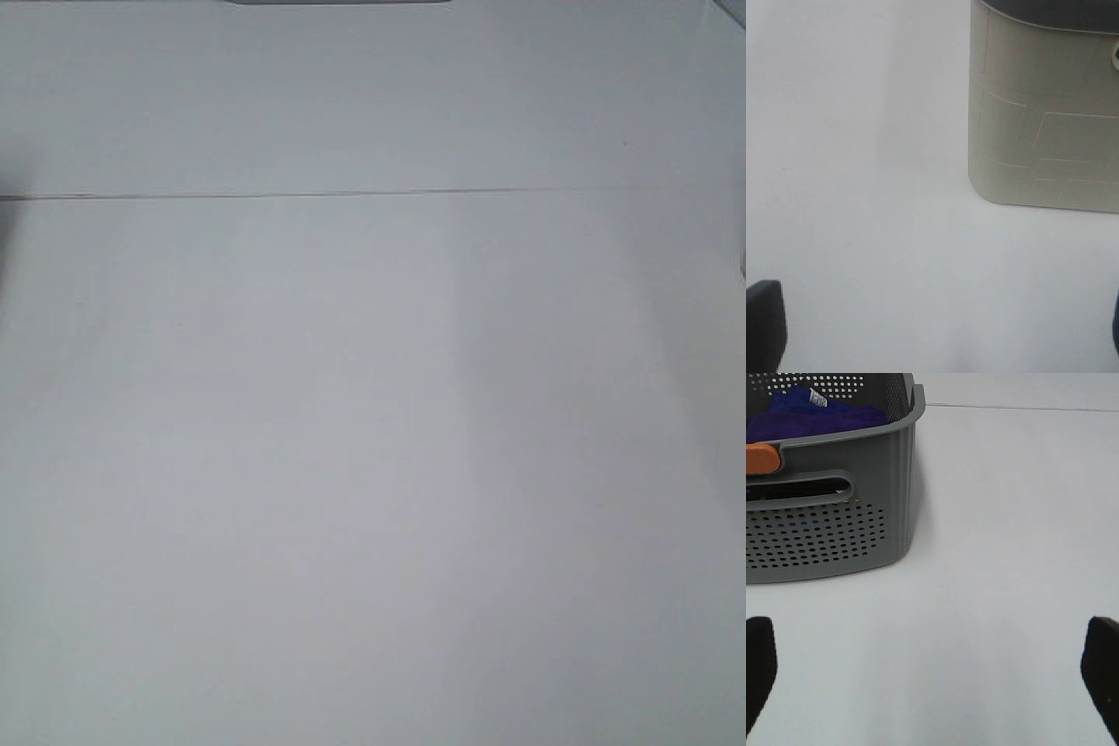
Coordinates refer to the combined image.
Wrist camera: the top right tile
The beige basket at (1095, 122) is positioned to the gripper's right.
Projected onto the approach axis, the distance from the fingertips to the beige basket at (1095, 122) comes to 16.7 centimetres.
